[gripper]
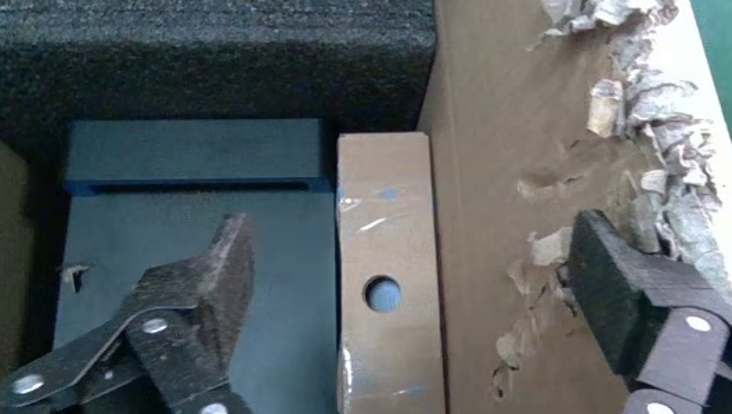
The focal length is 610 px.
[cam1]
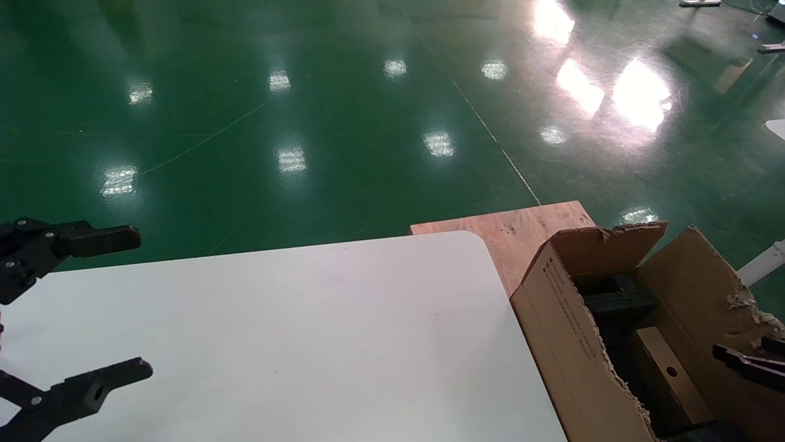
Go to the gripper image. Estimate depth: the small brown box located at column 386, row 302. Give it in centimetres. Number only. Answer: 32.1
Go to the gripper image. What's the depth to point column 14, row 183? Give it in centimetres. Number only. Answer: 39.6
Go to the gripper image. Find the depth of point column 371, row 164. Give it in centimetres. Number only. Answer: 33.6
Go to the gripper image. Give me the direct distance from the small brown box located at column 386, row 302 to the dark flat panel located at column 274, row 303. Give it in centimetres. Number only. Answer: 8.1
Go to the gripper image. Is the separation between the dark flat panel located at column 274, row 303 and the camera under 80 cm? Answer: Yes.
